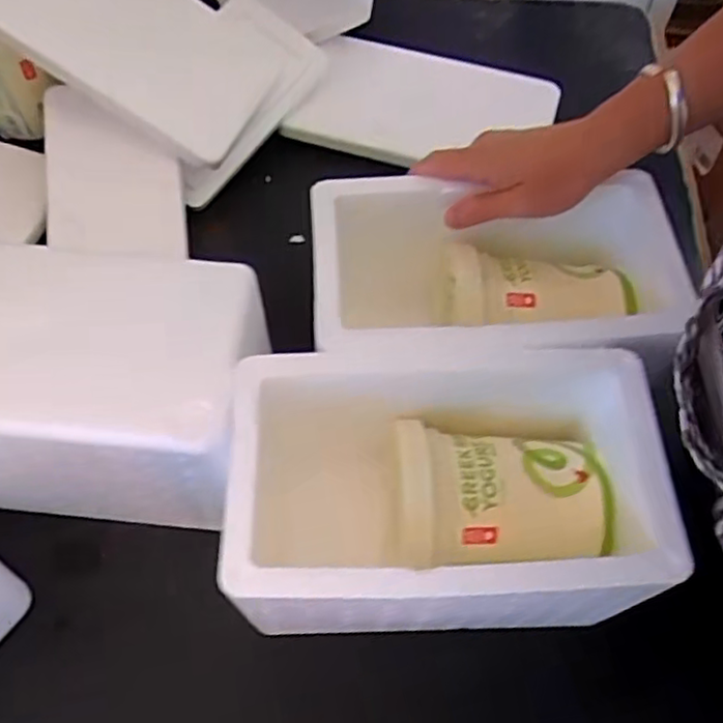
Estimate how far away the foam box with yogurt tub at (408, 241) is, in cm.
54.2
